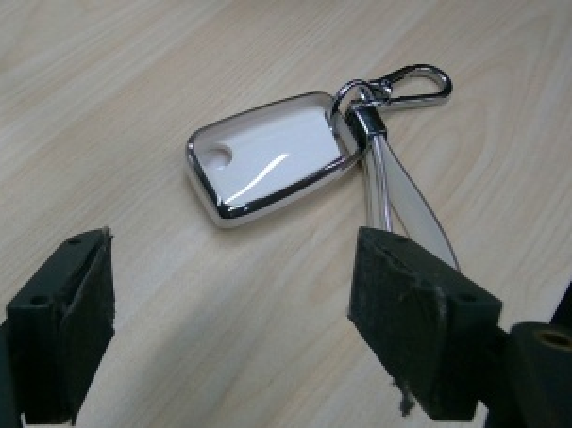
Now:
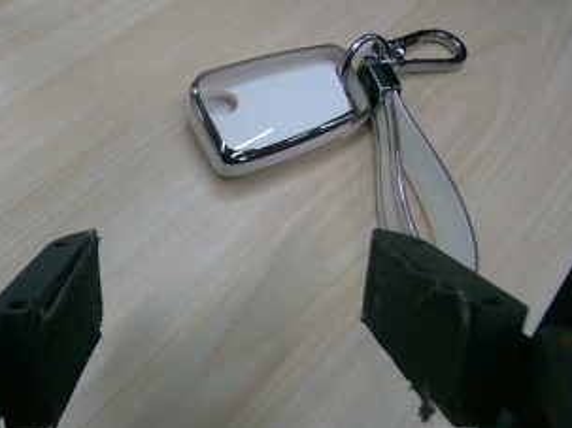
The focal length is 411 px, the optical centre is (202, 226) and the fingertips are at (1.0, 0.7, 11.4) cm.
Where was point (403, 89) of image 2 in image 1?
[390, 129]
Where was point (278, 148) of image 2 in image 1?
[272, 199]
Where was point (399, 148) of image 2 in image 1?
[386, 185]
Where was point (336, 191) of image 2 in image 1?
[331, 234]
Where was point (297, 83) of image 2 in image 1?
[288, 131]
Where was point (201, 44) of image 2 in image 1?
[195, 94]
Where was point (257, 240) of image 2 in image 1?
[257, 288]
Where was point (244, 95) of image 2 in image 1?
[238, 146]
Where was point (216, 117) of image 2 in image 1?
[211, 172]
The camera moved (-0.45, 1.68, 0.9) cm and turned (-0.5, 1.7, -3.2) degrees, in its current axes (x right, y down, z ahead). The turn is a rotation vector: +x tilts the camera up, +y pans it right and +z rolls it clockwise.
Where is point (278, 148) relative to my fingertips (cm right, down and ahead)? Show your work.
In image 1: (272, 199)
Lens distortion: small
Without the rotation = (272, 199) rotated by (0.5, -1.7, 3.2) degrees = (261, 199)
Shift in y = 199 - 148 = 51 px
Pixels from centre = 199 - 226 = -27 px
Depth = (focal length * move down - pixels from centre * move ahead) / shift = (411 * 1.68 - (-27) * 0.9) / 51 = (690.48 - (-24.3)) / 51 = 714.78 / 51 = 14.0 cm
Right of the camera = (x - centre x) * depth / focal length = (278 - 202) * 14.0 / 411 = 2.6 cm
Down from the camera = (y - centre y) * depth / focal length = (148 - 226) * 14.0 / 411 = -2.7 cm
From the fingertips = (right, down, depth) - fingertips = (2.6, -2.7, 14.0) - (1.0, 0.7, 11.4) = (1.6, -3.4, 2.6) cm
Between the fingers? no
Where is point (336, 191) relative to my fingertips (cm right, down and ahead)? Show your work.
In image 1: (331, 234)
Lens distortion: small
Without the rotation = (331, 234) rotated by (0.5, -1.7, 3.2) degrees = (317, 237)
Shift in y = 237 - 191 = 46 px
Pixels from centre = 237 - 226 = 11 px
Depth = (focal length * move down - pixels from centre * move ahead) / shift = (411 * 1.68 - 11 * 0.9) / 46 = (690.48 - 9.9) / 46 = 680.58 / 46 = 14.8 cm
Right of the camera = (x - centre x) * depth / focal length = (336 - 202) * 14.8 / 411 = 4.8 cm
Down from the camera = (y - centre y) * depth / focal length = (191 - 226) * 14.8 / 411 = -1.3 cm
From the fingertips = (right, down, depth) - fingertips = (4.8, -1.3, 14.8) - (1.0, 0.7, 11.4) = (3.8, -2.0, 3.4) cm
Between the fingers? no
